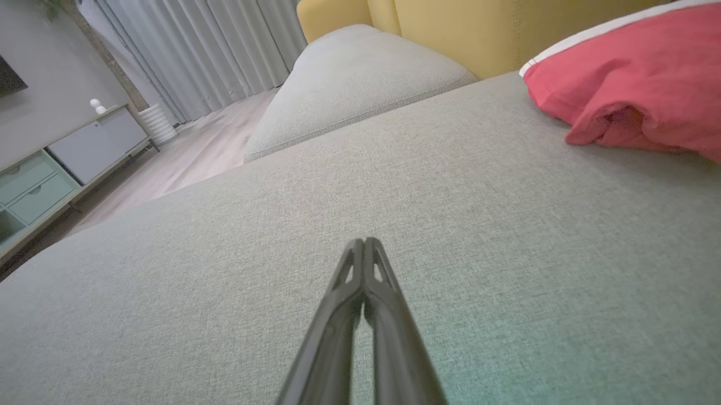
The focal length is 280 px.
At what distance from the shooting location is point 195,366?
17.2 centimetres

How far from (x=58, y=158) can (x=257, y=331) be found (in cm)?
258.8

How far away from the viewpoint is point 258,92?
134.43 inches

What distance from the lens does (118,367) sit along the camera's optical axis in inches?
7.46

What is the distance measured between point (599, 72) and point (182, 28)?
13.226 feet

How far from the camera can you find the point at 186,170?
1.915m

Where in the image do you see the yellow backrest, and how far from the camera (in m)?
(484, 34), 0.535 m

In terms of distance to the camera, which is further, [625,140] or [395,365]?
[625,140]

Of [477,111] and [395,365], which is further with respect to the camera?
[477,111]

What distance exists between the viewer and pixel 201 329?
190mm

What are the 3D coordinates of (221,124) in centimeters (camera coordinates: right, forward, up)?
(-136.2, 268.8, 98.3)

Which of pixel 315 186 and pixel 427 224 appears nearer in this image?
pixel 427 224

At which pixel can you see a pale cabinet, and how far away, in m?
(84, 146), 1.966 m

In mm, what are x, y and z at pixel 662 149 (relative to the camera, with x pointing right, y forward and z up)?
(210, 183, 53)

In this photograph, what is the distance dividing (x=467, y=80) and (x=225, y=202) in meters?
0.524

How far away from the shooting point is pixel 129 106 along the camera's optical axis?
2.473m

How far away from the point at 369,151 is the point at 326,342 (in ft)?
0.866

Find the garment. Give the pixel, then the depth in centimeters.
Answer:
[630,95], 15.4 centimeters

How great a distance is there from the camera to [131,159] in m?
2.764

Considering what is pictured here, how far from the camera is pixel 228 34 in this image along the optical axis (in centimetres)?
302.0
